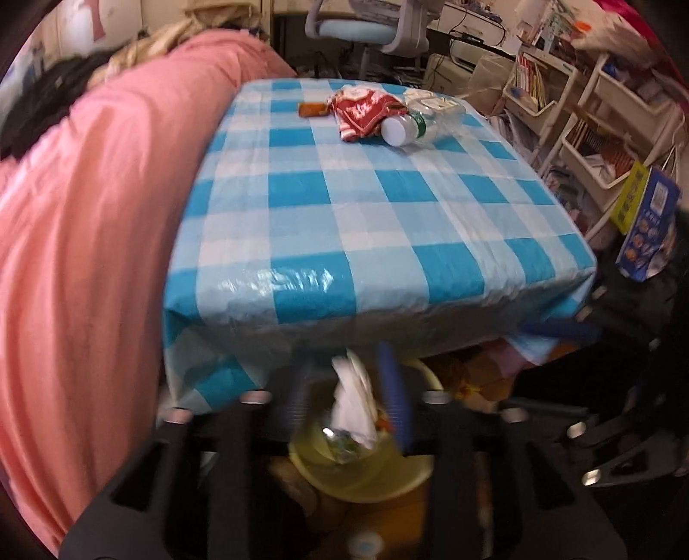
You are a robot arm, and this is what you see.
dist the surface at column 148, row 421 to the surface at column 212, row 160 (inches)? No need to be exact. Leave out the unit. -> 11
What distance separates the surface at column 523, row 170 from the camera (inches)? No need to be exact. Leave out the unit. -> 13
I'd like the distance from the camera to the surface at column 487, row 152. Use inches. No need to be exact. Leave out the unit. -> 13
